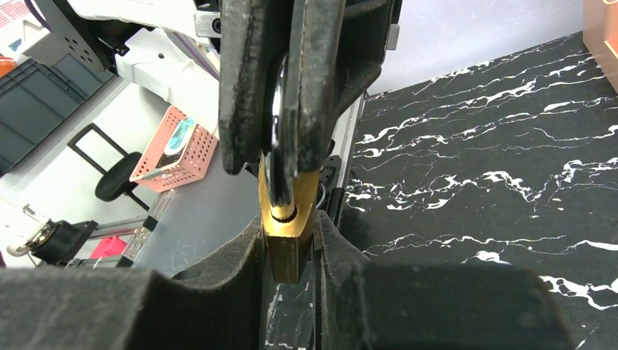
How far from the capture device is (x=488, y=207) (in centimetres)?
35.5

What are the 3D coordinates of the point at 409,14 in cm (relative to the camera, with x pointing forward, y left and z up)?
(54.2, -17.2, 28.3)

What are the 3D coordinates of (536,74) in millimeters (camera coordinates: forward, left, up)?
(443, -321, 147)

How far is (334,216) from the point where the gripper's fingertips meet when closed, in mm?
322

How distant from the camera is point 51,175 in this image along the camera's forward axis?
1.755 metres

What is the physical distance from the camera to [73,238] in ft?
2.779

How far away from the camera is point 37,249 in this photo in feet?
2.626

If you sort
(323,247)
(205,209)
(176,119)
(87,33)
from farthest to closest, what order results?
(176,119) → (205,209) → (87,33) → (323,247)

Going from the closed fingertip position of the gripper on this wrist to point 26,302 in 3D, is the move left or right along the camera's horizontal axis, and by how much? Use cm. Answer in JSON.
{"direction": "left", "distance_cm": 2.0}

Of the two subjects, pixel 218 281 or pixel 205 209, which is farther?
pixel 205 209

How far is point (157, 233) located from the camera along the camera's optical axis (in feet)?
2.391

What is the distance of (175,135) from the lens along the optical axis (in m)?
0.896

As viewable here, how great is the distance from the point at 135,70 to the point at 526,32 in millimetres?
583

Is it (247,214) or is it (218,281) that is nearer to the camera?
(218,281)

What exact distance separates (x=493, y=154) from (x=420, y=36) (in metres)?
0.281

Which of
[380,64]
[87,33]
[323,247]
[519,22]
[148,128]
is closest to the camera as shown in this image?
[323,247]

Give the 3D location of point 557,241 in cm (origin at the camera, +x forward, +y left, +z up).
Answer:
(29.7, -23.6, -6.0)

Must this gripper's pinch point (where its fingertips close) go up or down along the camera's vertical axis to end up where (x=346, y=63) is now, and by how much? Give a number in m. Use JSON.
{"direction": "up", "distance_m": 0.057}

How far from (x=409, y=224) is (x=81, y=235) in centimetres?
88.3

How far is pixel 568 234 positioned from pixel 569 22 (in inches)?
14.39

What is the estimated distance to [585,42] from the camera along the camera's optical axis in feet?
1.416

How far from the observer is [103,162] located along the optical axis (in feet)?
6.262

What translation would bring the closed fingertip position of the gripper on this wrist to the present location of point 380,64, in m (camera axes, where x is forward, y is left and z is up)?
(-0.033, -0.034, 0.060)

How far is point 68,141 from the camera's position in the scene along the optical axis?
73.12 inches

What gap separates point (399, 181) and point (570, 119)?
0.698 ft

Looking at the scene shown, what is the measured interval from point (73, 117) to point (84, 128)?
26.3cm
